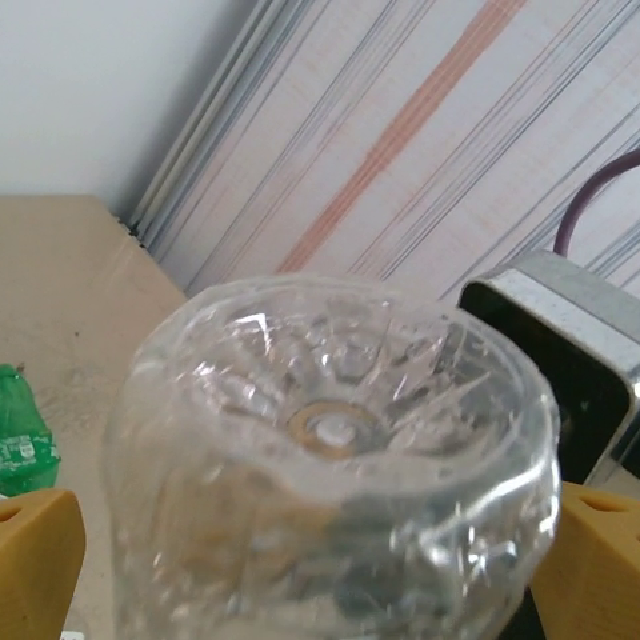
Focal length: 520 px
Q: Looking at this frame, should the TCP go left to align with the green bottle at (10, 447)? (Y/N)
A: Y.
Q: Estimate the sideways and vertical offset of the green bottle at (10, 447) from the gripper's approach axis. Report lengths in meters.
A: Left: 0.242 m, then down: 0.221 m.
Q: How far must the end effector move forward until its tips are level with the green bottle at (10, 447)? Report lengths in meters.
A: 0.274 m.
